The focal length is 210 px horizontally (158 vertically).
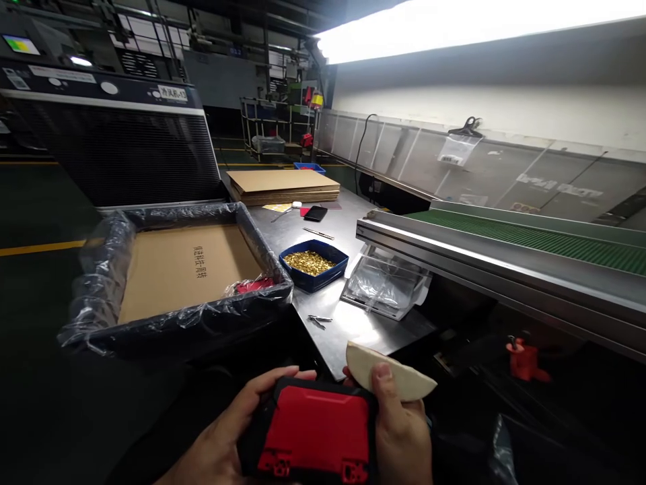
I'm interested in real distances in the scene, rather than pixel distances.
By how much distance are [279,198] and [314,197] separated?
18.2 cm

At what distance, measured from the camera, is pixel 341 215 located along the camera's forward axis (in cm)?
98.8

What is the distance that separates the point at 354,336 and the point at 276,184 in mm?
872

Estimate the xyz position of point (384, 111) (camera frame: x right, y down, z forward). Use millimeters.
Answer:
(280, -782, 961)

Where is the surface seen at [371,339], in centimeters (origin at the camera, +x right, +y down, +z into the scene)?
(11.0, 29.3, 47.4)

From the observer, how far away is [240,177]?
102.1 cm

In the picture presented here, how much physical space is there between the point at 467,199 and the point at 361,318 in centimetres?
66.7

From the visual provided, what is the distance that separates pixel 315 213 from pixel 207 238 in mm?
459

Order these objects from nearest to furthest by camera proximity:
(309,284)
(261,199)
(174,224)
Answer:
1. (309,284)
2. (174,224)
3. (261,199)

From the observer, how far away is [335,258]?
0.645m

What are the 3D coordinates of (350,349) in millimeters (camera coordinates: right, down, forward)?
(32, 162, 238)

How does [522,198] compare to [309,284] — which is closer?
[309,284]

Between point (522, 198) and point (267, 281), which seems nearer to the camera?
point (267, 281)

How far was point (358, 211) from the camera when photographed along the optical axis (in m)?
1.047

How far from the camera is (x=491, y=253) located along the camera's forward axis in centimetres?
37.4

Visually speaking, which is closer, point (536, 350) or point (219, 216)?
point (536, 350)

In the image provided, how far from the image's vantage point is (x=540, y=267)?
321mm

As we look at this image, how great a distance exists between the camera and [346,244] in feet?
2.502

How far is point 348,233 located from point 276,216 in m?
0.329

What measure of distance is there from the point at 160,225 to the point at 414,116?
1.112m

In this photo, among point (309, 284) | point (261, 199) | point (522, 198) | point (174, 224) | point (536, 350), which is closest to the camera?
point (536, 350)

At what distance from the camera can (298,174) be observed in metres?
1.143

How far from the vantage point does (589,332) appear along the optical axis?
273 mm
